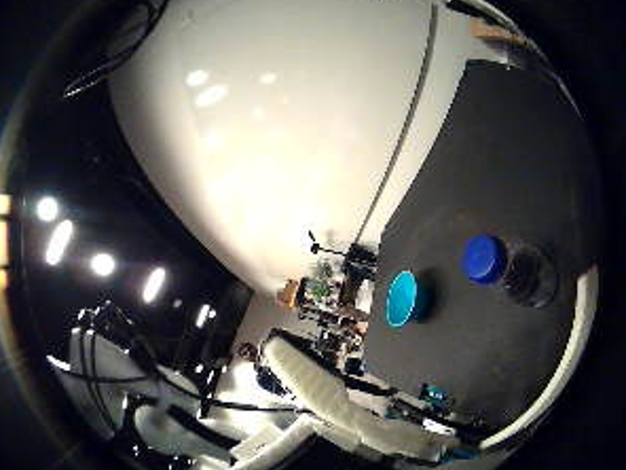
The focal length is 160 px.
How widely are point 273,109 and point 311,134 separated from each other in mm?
251

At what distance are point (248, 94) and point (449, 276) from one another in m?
1.165

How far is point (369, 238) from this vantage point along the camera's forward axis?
4.428 ft

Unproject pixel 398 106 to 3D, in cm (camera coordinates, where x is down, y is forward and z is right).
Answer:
(-55.7, 53.4, 36.9)

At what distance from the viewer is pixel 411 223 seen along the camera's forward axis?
0.705 meters

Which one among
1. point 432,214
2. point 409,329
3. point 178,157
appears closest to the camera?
point 409,329

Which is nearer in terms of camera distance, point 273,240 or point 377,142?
point 377,142

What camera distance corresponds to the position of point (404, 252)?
0.683m

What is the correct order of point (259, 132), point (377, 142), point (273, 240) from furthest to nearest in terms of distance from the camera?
point (273, 240) > point (259, 132) > point (377, 142)

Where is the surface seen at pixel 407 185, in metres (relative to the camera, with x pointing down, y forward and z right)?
(-0.288, 0.838, 0.542)

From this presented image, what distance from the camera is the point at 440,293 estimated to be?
35.4cm

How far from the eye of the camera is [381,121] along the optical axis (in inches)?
24.49

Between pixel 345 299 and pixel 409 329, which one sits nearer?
pixel 409 329

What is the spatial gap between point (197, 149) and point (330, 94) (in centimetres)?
117.5

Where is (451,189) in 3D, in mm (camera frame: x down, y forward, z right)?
(-149, 416, 450)

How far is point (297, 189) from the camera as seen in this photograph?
3.847 feet

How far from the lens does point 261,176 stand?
1.170 meters

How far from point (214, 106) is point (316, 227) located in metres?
1.223

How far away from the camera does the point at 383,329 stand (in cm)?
61.8

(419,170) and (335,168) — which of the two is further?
(335,168)

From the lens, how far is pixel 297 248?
6.337 ft

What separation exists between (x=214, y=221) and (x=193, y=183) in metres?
0.686

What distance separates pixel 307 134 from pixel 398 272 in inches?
33.01
